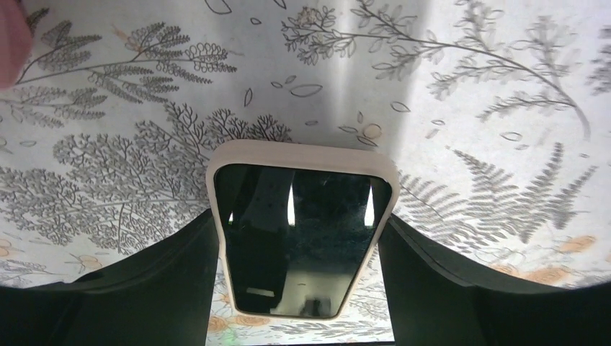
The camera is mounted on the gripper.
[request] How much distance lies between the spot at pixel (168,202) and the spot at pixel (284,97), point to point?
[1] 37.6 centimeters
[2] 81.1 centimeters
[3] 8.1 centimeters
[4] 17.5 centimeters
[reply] [3]
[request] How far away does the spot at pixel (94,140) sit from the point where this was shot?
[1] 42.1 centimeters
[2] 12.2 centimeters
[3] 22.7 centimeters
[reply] [2]
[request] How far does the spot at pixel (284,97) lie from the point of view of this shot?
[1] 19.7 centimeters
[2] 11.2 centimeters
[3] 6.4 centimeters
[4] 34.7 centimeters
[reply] [2]
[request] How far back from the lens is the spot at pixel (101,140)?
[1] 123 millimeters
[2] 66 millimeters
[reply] [1]
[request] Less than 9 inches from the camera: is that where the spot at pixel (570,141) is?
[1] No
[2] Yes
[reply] [2]
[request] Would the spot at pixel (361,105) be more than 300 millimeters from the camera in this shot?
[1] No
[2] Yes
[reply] [1]
